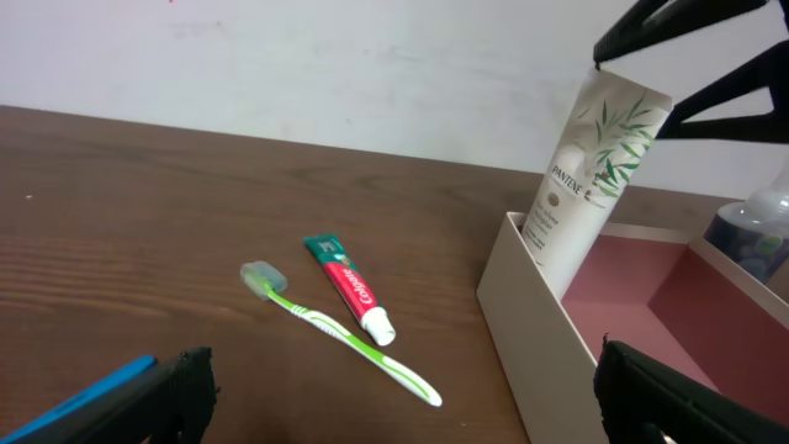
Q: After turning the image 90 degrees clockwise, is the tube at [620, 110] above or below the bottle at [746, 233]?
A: above
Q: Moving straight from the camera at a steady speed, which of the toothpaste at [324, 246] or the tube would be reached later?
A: the toothpaste
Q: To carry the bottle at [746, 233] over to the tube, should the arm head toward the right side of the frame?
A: no
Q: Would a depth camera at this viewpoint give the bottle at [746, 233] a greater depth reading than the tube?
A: yes
